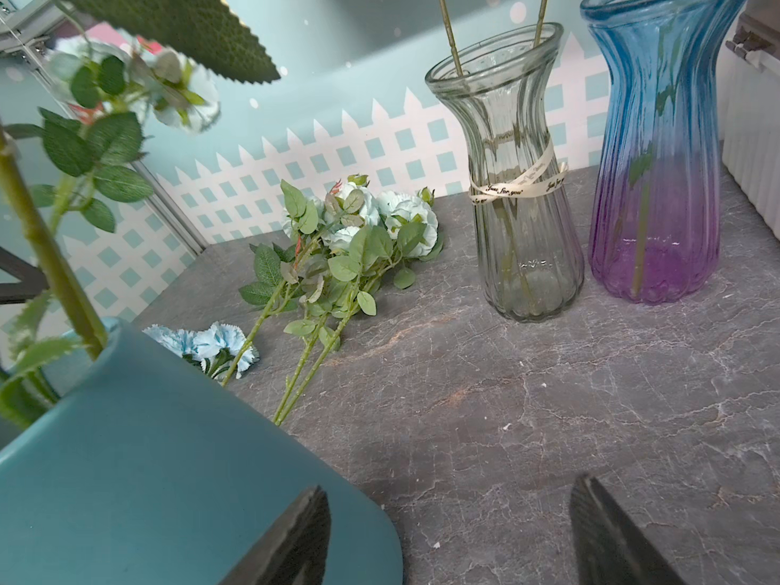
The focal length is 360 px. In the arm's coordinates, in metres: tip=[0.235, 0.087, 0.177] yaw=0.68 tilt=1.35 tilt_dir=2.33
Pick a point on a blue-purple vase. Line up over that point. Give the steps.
Blue-purple vase: pixel (655, 166)
Where the gripper would land: below the picture
Gap right in the picture ≈ 0.151 m
Gap up in the picture ≈ 0.231 m
Picture right, in the arm's axes = (cos(yaw), sin(yaw)) = (cos(0.68), sin(0.68)) = (0.778, 0.629)
Picture up, in the arm's axes = (-sin(yaw), cos(yaw)) = (-0.629, 0.778)
Move = gap right × picture right + gap up × picture up = 0.151 × (0.778, 0.629) + 0.231 × (-0.629, 0.778) = (-0.028, 0.275) m
New position = tip + move = (0.235, 0.087) + (-0.028, 0.275) = (0.207, 0.362) m
Distance to move = √((-0.028)² + 0.275²) = 0.276 m
Lined up before the move (within 0.02 m)? 0.276 ≥ 0.02, so no
